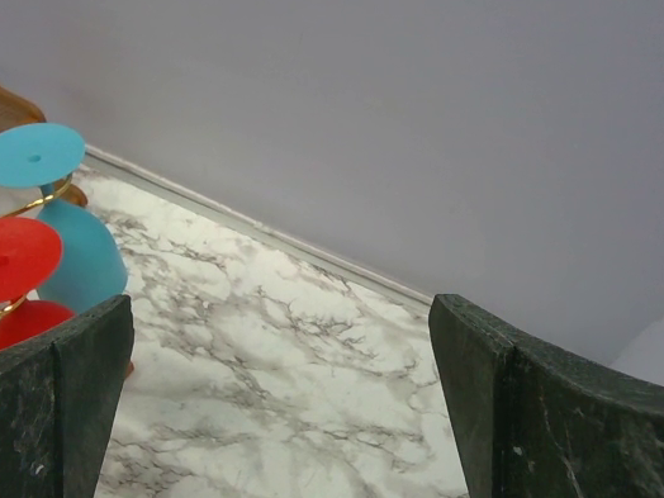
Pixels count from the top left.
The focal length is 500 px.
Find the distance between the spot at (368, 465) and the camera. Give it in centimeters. 60.3 cm.
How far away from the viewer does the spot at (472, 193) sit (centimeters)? 63.8 cm.
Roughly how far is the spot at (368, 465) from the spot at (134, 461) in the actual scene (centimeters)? 27.2 cm.
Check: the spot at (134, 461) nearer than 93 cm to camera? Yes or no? Yes.
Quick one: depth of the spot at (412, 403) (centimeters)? 66.6 cm.
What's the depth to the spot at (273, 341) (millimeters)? 688 mm.
